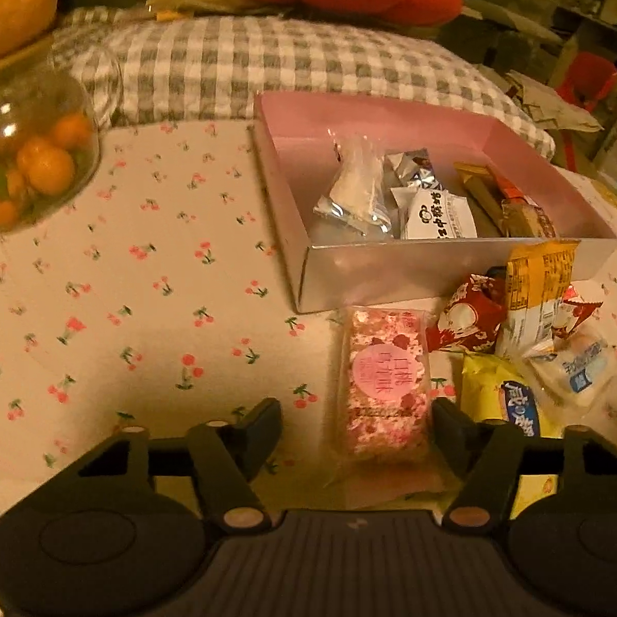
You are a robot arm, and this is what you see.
Looking through the camera, the red chair at <586, 76> is about 1.07 m away.
The breadth of the pink snack at <385, 378> is about 0.03 m.
The distance between the lens and the pink box at <410, 270> is 0.20 m.
From the camera's viewpoint, the farther of the cherry-print cloth at <117, 295> and the grey checked cushion at <255, 63> is the grey checked cushion.
